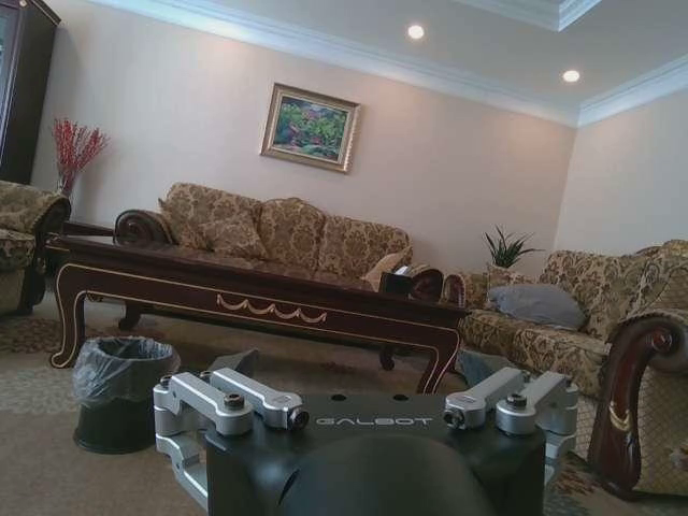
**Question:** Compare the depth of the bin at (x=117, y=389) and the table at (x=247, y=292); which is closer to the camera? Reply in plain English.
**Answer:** Looking at the bin at (x=117, y=389) and the table at (x=247, y=292), the camera sits closer to the bin.

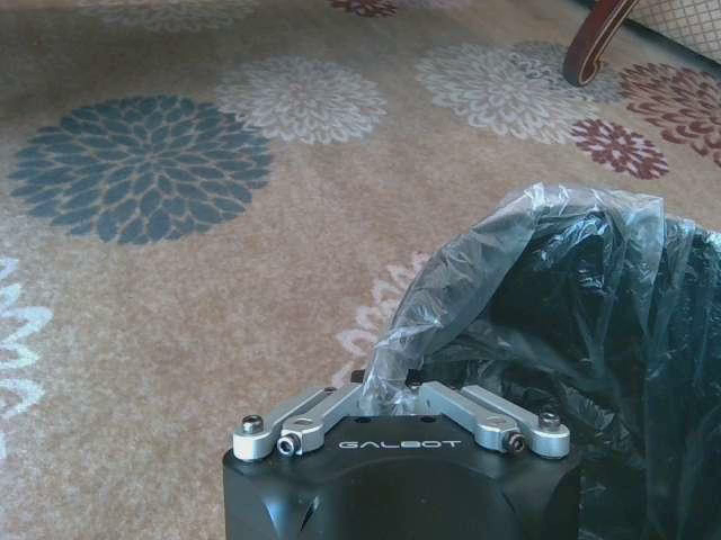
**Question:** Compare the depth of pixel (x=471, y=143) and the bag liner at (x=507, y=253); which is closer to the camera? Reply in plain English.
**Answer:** Looking at pixel (x=471, y=143) and the bag liner at (x=507, y=253), the camera sits closer to the bag liner at (x=507, y=253).

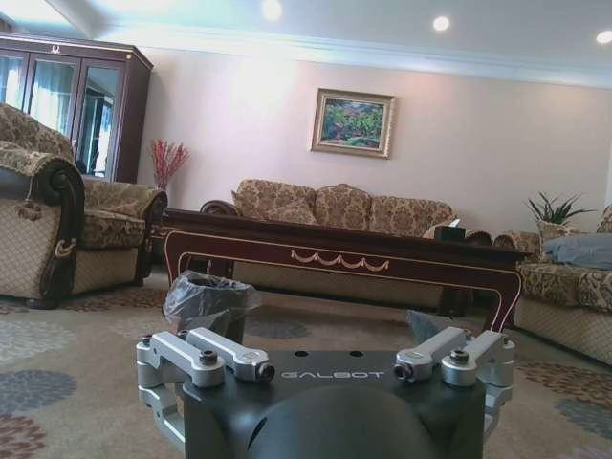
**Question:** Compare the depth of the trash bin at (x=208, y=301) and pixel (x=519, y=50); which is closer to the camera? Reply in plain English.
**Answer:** Looking at the trash bin at (x=208, y=301) and pixel (x=519, y=50), the camera sits closer to the trash bin at (x=208, y=301).

